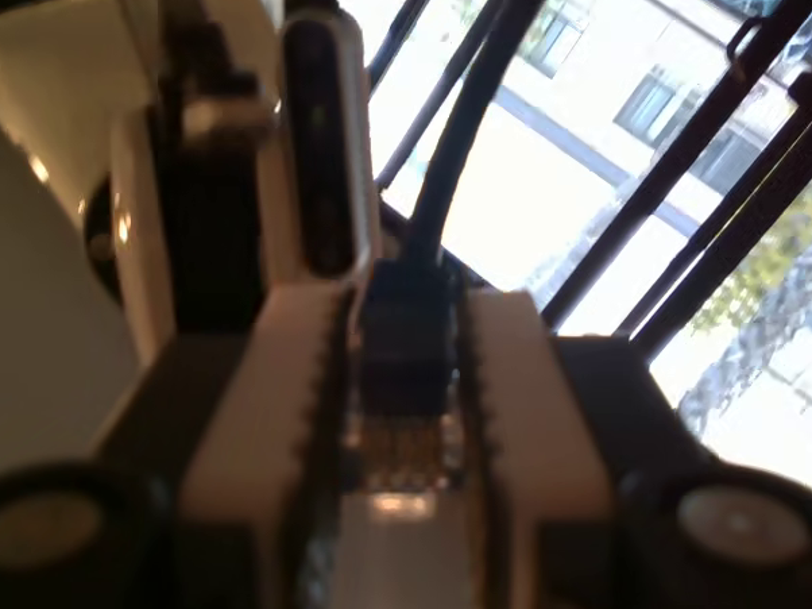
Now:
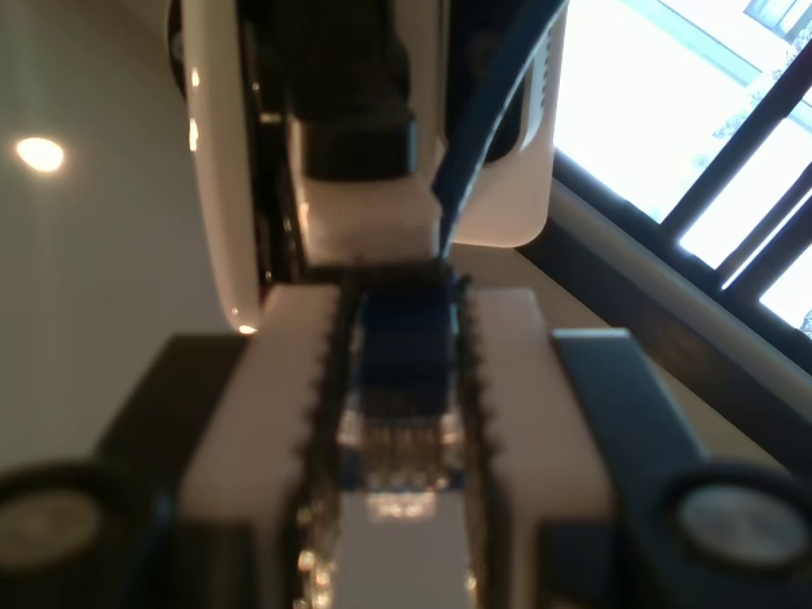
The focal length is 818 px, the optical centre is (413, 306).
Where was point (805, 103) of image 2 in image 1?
[667, 203]
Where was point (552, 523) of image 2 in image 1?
on the gripper
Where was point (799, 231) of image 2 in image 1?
[668, 321]
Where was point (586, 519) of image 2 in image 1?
on the gripper
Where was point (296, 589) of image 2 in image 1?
on the gripper
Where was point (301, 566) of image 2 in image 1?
on the gripper
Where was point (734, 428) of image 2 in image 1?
hidden
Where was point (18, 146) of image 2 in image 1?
out of view
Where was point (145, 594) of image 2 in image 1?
on the gripper
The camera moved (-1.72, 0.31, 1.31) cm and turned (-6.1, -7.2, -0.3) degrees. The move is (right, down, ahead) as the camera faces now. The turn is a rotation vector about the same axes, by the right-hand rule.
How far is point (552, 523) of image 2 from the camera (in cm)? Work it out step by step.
In image 1: it moves with the camera, so can't triangulate
Depth by eye ~ 7.7 cm
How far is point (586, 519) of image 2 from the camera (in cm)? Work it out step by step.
In image 1: it moves with the camera, so can't triangulate
Depth by eye ~ 7.5 cm
